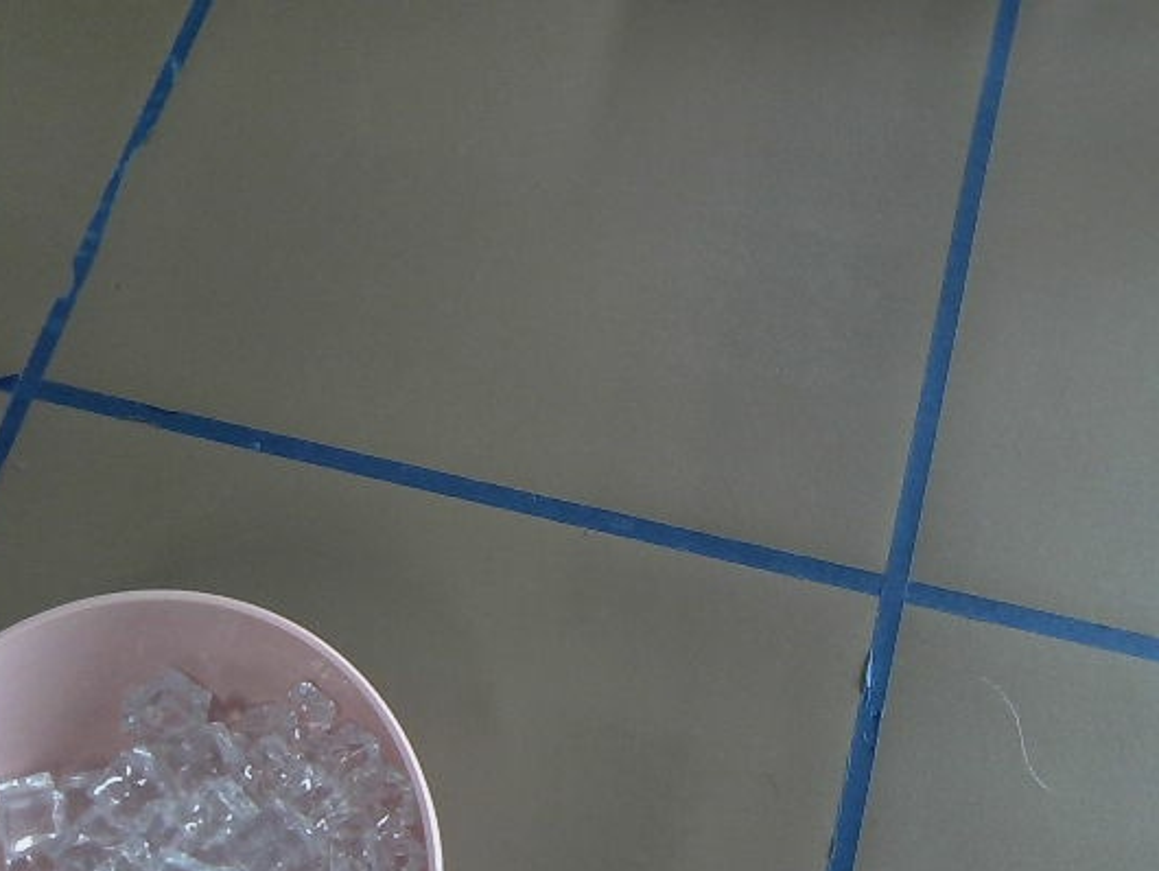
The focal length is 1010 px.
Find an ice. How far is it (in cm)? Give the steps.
Location: (27, 804)
Edge pixels: (20, 777), (37, 845)
Span in pixels = sqrt((37 - 20)**2 + (845 - 777)**2) = 70 px
True span ~ 2.5 cm
Distance = focal length * true span / span in pixels = 1010 * 2.5 / 70 = 36.1 cm
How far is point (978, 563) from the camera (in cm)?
43.6
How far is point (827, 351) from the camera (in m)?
0.463
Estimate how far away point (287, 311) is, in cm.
47.1
